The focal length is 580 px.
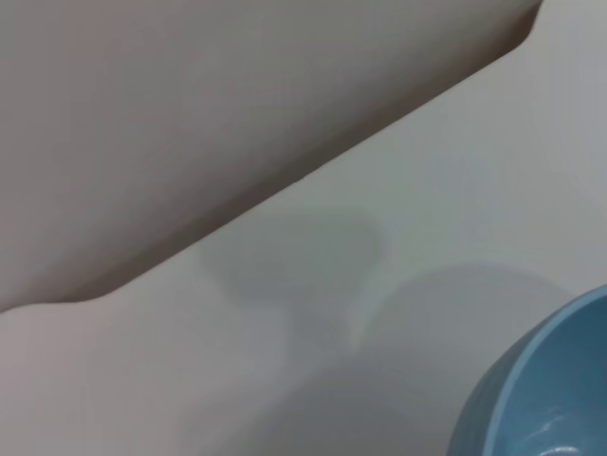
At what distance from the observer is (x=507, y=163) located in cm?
35.0

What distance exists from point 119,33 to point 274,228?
0.146 metres

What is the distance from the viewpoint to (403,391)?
0.298m

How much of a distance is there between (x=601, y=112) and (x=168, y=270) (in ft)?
0.922

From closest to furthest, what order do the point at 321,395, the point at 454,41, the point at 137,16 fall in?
the point at 137,16, the point at 321,395, the point at 454,41

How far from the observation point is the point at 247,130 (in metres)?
0.333

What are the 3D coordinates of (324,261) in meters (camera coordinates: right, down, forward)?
(0.016, 0.018, 0.331)

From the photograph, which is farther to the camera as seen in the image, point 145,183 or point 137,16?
point 145,183

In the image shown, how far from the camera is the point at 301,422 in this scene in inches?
11.62

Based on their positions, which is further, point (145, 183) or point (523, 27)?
point (523, 27)

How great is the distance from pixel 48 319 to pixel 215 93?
159mm

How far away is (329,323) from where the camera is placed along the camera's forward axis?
0.316m

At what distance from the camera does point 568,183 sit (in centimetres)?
34.2

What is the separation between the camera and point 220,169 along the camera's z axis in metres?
0.347

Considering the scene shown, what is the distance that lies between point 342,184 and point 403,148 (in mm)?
45

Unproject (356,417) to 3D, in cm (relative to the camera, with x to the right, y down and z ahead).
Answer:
(3.0, 9.5, 29.4)

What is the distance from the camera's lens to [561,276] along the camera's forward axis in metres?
0.318

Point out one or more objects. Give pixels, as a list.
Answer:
- bowl (542, 400)
